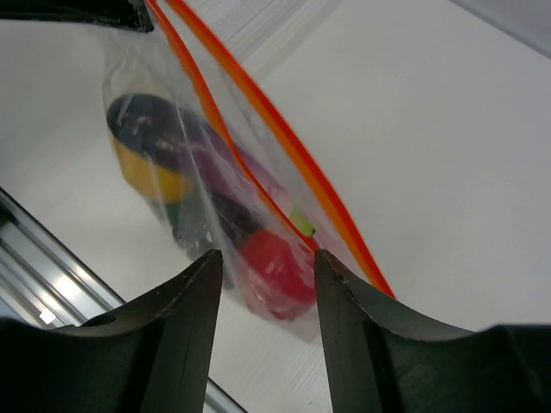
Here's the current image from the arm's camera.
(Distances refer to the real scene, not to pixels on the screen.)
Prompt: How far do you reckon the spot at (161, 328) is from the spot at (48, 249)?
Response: About 46.2 cm

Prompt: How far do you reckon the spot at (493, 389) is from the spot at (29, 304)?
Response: About 51.6 cm

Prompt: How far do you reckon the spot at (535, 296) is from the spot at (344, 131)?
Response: About 33.8 cm

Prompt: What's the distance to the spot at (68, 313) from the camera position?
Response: About 41.6 cm

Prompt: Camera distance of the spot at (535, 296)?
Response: About 43.8 cm

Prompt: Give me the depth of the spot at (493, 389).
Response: About 3.6 cm

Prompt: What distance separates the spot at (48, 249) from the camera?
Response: About 43.9 cm

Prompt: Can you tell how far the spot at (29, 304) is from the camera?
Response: About 41.8 cm

